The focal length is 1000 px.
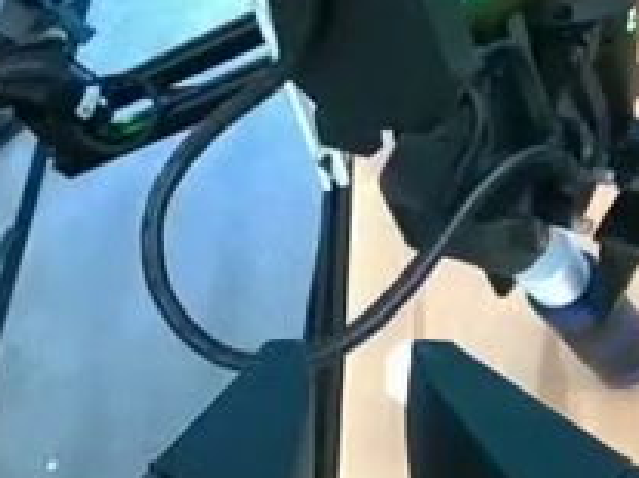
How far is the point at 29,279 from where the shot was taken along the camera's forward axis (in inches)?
91.61

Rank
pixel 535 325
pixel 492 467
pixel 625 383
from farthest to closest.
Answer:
pixel 535 325 > pixel 625 383 > pixel 492 467

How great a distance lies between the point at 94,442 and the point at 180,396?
0.214 metres

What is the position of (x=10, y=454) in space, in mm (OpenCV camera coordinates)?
(-634, 442, 2041)

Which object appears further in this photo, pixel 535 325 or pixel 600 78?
pixel 535 325

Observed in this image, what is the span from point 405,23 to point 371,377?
0.313 meters

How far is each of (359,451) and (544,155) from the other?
0.872ft

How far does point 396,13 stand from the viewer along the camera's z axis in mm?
265

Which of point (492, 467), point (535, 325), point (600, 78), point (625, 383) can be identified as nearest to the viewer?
point (492, 467)

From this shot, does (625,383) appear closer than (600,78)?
No

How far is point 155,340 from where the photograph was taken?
1960 millimetres

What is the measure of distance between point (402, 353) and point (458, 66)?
0.982ft

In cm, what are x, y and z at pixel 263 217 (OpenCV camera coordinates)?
(-11.0, -4.4, 195.5)

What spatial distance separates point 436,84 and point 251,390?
19.5 cm

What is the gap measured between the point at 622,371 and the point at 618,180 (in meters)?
0.131

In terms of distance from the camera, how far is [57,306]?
2202mm

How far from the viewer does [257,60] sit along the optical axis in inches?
28.90

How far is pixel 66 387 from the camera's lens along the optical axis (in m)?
2.046

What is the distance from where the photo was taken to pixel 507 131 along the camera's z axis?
31.1cm

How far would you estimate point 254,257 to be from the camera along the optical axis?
6.264 feet

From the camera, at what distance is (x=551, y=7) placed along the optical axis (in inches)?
12.16

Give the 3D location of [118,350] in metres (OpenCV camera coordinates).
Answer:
(-0.404, 0.222, 2.005)

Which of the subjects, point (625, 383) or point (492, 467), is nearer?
point (492, 467)
